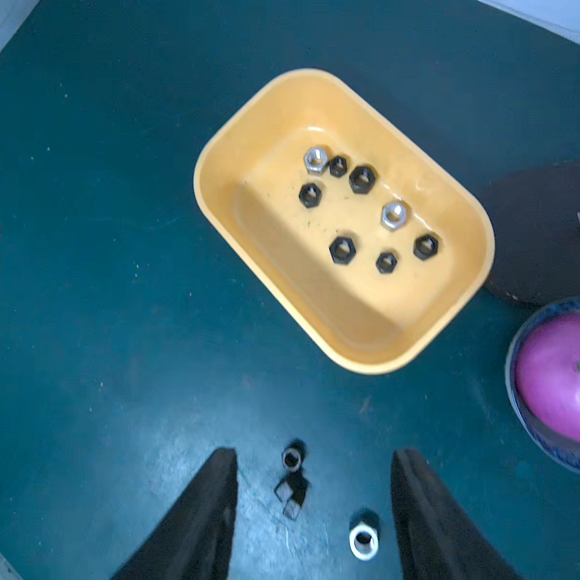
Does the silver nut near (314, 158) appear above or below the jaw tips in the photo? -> above
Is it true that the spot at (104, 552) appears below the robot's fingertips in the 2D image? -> yes
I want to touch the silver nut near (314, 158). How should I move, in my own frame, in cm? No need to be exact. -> 1 to the right, 5 up, 30 forward
